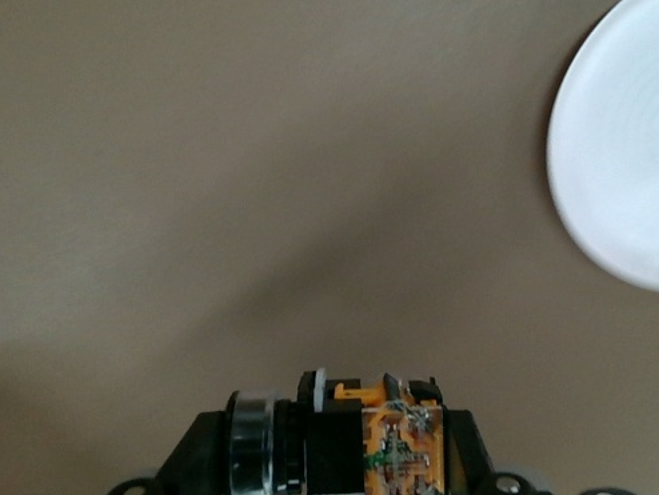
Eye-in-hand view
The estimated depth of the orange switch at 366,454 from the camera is 14.7 centimeters.
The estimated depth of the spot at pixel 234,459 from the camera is 14.6 centimeters.
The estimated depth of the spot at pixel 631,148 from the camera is 28.6 centimeters.
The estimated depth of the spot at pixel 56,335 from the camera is 38.3 centimeters.
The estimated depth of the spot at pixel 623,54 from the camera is 27.0 centimeters.
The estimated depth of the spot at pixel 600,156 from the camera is 28.9 centimeters.
